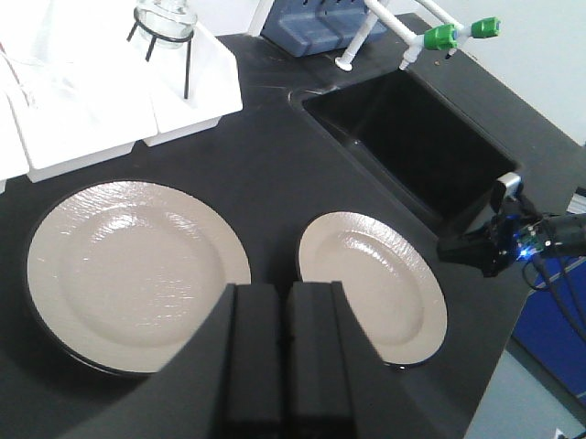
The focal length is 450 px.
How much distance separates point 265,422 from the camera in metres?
0.076

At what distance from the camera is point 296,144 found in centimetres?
79.4

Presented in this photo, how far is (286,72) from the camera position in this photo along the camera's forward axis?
0.944m

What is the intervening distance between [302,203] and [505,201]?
0.921ft

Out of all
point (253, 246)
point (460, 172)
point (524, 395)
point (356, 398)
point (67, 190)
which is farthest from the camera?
point (524, 395)

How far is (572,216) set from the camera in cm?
56.8

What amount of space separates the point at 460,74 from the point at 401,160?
0.376 meters

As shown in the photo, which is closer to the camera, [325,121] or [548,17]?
[325,121]

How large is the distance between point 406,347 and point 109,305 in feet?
1.097

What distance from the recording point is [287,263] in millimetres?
607

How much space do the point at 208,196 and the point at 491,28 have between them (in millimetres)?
675

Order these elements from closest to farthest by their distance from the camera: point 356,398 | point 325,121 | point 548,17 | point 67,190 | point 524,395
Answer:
1. point 356,398
2. point 67,190
3. point 325,121
4. point 548,17
5. point 524,395

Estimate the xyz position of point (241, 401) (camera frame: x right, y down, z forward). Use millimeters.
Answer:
(-7, 36, 80)

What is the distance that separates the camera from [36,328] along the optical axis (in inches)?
17.03

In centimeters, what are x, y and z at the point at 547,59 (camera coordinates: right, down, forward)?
(78.5, -41.3, 135.2)

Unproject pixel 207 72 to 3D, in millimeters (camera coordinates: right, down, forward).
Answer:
(-113, -190, 682)

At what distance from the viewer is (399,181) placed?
1178mm

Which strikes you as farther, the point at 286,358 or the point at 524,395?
the point at 524,395

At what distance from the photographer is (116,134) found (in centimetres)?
55.5

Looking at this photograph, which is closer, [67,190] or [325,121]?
[67,190]

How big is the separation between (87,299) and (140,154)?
10.55 inches

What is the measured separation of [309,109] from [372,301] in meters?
0.459

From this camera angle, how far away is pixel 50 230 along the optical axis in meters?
0.432
